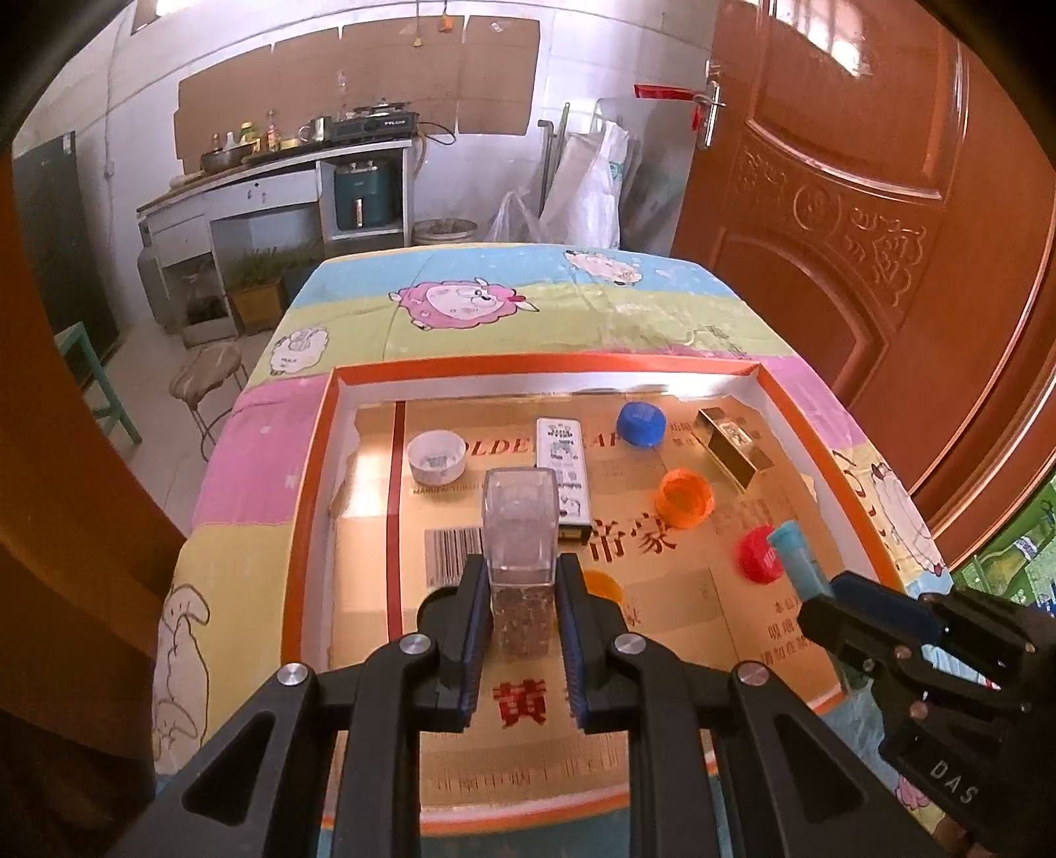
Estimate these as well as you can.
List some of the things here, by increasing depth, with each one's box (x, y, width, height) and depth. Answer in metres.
- red bottle cap: [738, 525, 46, 59], 0.171 m
- orange bottle cap: [655, 469, 60, 60], 0.198 m
- white bottle cap: [407, 430, 60, 56], 0.201 m
- small white box: [536, 418, 57, 126], 0.208 m
- small gold box: [694, 407, 79, 83], 0.210 m
- blue bottle cap: [616, 401, 51, 46], 0.230 m
- brown stool: [170, 341, 78, 120], 0.840 m
- white plastic bag: [482, 188, 68, 56], 1.072 m
- white plastic bag: [539, 121, 90, 127], 1.142 m

